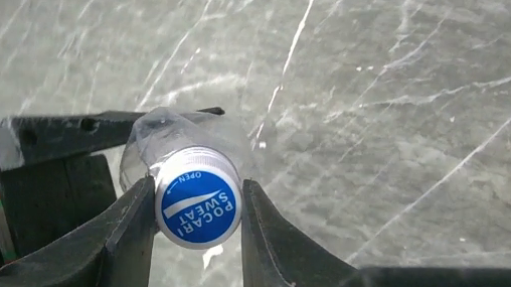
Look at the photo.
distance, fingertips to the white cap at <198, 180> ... 2 cm.
